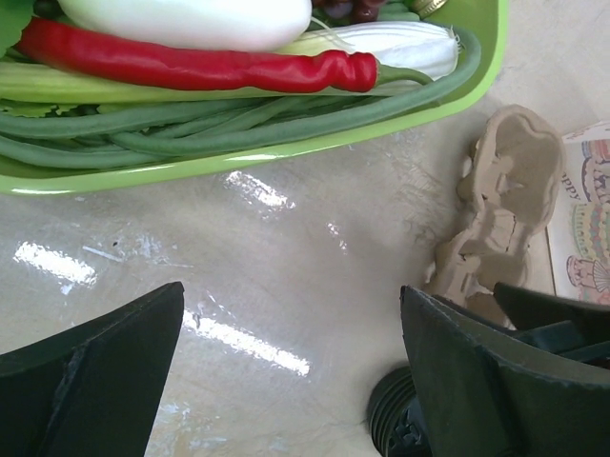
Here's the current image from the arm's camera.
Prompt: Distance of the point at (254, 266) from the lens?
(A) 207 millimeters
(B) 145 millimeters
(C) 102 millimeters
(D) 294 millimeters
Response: D

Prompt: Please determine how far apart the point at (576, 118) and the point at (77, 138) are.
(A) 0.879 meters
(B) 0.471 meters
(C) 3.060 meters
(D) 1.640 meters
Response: B

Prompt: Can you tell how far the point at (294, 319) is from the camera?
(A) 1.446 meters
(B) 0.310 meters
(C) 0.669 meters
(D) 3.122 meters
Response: B

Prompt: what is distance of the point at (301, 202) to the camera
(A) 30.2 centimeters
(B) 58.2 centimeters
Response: A

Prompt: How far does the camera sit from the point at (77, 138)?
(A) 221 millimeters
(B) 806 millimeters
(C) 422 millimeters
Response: A

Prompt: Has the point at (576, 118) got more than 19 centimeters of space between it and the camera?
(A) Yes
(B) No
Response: A

